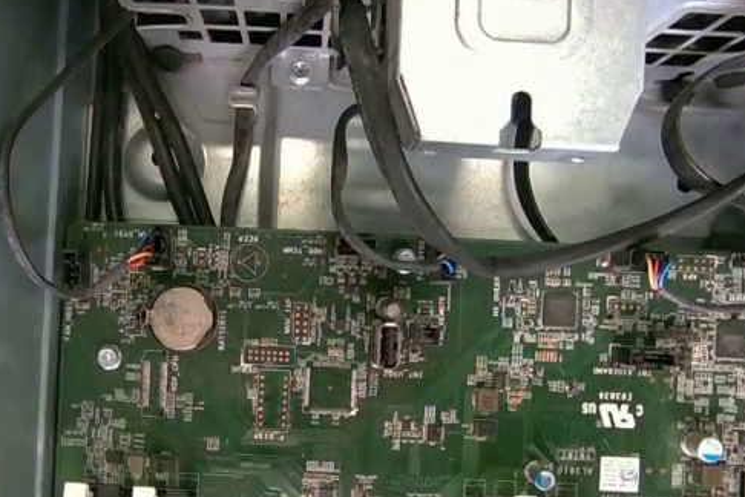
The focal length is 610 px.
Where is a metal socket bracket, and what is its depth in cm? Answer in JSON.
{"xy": [505, 8], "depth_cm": 11.7}
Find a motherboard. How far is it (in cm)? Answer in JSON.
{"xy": [555, 441], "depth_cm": 19.8}
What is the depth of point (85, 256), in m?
0.198
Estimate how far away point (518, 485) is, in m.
0.198
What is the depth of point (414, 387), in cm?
19.8
